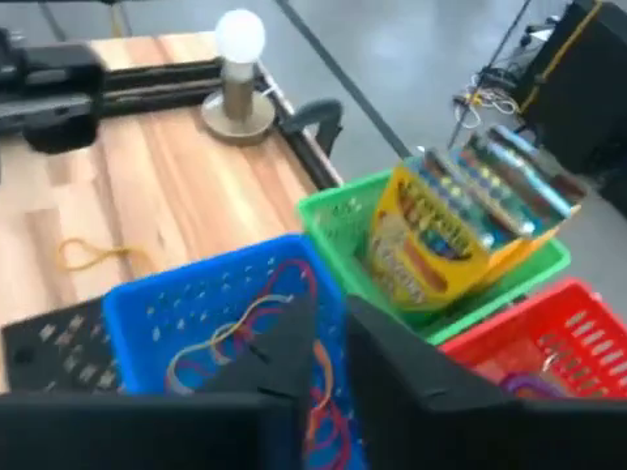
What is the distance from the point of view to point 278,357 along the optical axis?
0.233 ft

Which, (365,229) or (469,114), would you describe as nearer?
(365,229)

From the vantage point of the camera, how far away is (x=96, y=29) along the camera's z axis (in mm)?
2092

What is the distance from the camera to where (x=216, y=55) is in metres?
0.664

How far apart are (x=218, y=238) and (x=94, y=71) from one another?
0.284 m

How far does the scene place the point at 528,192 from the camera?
0.235 m

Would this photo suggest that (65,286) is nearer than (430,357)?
No

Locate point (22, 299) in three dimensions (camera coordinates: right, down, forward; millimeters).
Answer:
(-269, 60, 378)

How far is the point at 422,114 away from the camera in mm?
2194

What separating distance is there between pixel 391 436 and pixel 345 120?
2.028 meters

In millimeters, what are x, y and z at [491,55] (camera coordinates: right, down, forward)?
(1154, -1164, 2785)

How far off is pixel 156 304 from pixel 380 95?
2.178 metres

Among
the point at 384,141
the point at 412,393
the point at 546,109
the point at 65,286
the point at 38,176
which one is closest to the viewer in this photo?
the point at 412,393

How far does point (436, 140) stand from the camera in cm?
208.4

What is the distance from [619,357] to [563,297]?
0.147 feet

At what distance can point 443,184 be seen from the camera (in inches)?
9.11

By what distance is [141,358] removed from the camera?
0.706 feet
